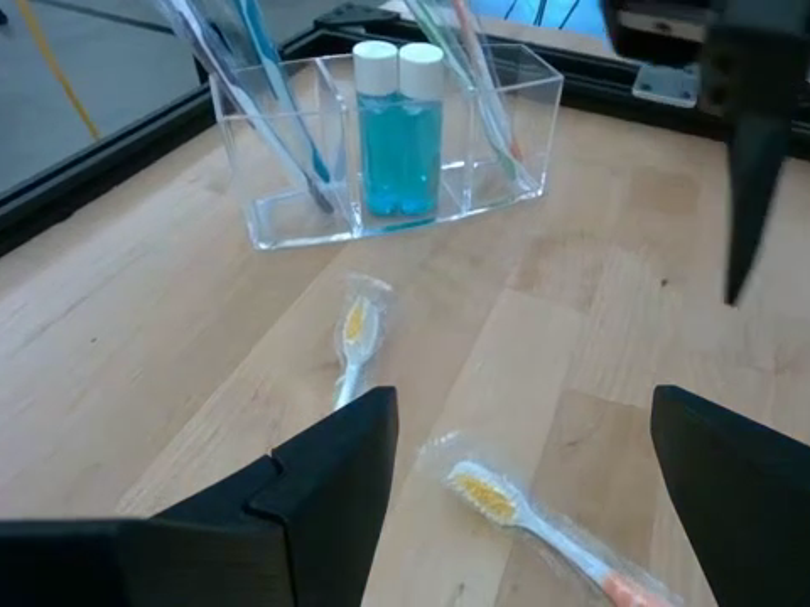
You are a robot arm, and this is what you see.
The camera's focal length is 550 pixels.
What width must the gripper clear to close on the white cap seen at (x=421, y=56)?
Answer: 22 millimeters
